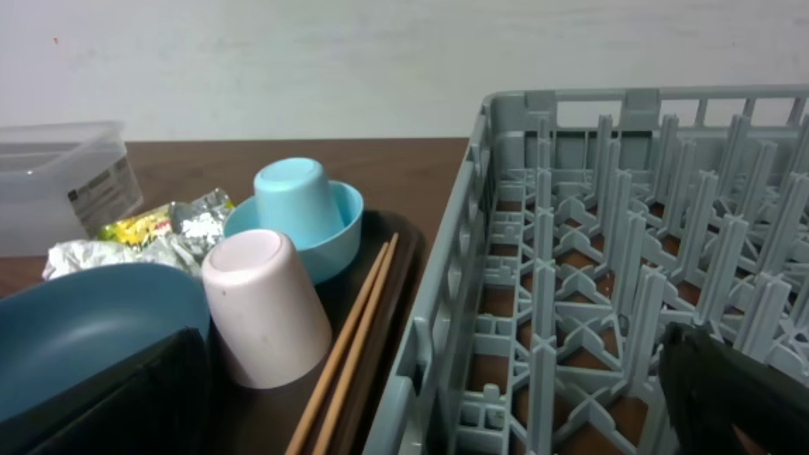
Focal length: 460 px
- Confirm or deny: the white cup at <269, 319> is wider than 9.2 cm. (yes/no)
- No.
- Camera distance of the large dark blue bowl? Report lengths in cm. Tell me briefly.
- Its depth is about 33.3 cm.
- Length of the white cup at <269, 319>? Report lengths in cm. Tell me briefly.
- That's around 9.9 cm.
